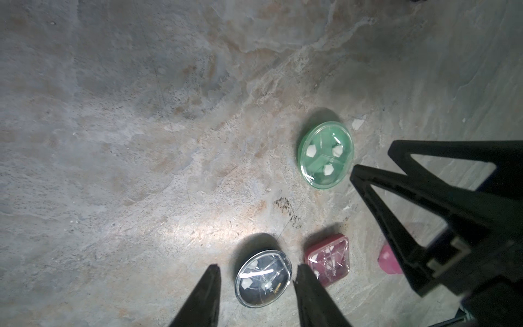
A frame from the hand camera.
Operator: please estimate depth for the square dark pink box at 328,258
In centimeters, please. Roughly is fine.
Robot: approximately 26 cm
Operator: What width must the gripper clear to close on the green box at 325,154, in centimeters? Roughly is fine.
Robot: approximately 8 cm
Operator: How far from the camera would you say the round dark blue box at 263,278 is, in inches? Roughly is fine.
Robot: approximately 9 in
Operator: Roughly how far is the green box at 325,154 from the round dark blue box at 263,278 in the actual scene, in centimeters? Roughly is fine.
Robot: approximately 17 cm
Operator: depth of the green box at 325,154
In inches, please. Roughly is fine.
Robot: approximately 9 in
